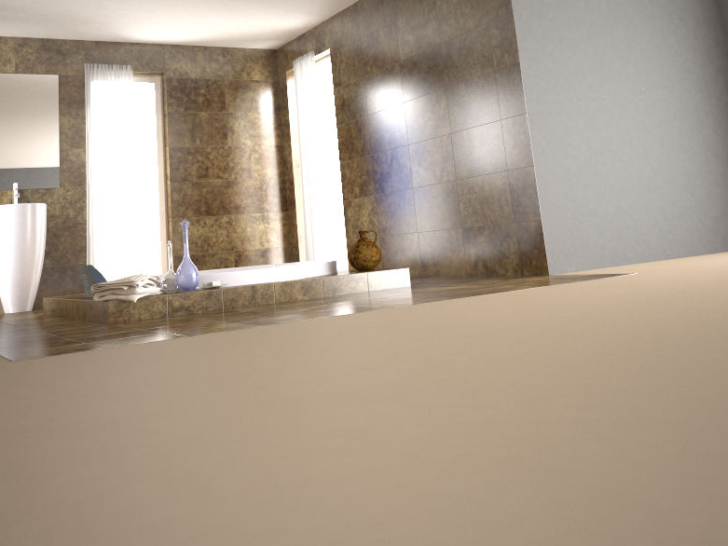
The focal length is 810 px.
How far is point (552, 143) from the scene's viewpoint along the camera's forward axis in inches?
216

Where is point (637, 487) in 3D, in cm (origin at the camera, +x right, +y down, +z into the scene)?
(32, 24, 103)

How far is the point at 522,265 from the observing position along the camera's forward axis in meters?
5.63

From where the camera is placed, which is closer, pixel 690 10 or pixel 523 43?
pixel 523 43

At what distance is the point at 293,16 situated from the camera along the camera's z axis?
7381 mm

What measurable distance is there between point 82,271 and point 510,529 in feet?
16.4

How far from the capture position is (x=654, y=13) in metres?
6.11

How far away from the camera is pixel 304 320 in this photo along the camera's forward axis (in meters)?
3.72

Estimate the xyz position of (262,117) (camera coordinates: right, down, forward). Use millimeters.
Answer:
(-1094, -1634, 8534)

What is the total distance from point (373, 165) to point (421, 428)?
5805mm

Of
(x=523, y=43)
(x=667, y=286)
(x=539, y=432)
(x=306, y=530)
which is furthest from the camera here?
(x=523, y=43)

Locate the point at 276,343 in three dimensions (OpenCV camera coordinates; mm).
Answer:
(-301, 230, 2909)

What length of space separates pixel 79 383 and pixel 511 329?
1299mm

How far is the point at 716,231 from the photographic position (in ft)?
20.7

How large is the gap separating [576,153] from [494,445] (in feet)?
15.2

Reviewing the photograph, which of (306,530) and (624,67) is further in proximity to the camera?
(624,67)

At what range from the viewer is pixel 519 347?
227cm

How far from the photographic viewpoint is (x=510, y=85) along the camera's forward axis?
216 inches

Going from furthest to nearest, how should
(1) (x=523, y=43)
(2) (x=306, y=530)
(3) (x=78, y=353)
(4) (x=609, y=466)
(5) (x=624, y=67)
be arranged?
(5) (x=624, y=67), (1) (x=523, y=43), (3) (x=78, y=353), (4) (x=609, y=466), (2) (x=306, y=530)

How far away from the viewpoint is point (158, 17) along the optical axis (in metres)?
7.03

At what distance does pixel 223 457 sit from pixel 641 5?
5747 mm

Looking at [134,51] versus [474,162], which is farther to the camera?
[134,51]

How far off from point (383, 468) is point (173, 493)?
0.29 meters
